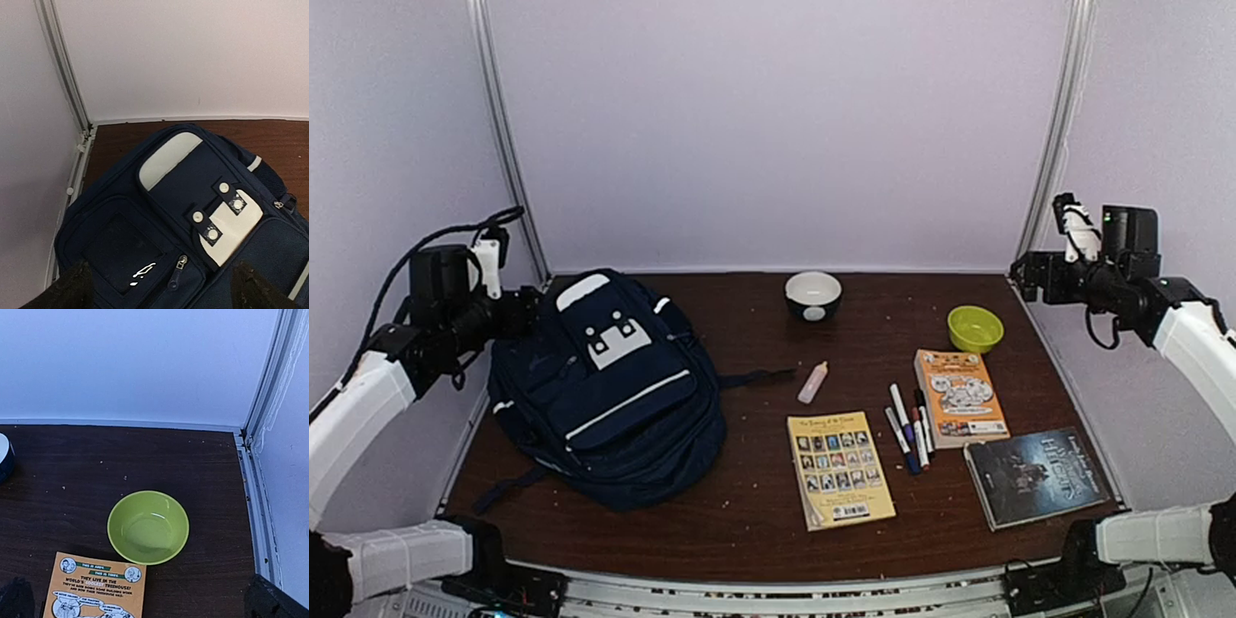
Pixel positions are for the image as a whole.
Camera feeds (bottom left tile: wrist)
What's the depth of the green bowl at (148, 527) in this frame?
The green bowl at (148, 527) sits about 38.7 cm away.

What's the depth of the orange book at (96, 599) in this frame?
The orange book at (96, 599) sits about 30.4 cm away.

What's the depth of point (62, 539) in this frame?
Point (62, 539) sits about 38.0 cm away.

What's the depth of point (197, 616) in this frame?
Point (197, 616) sits about 31.6 cm away.

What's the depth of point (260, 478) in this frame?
Point (260, 478) sits about 49.2 cm away.

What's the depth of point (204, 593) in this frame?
Point (204, 593) sits about 33.8 cm away.

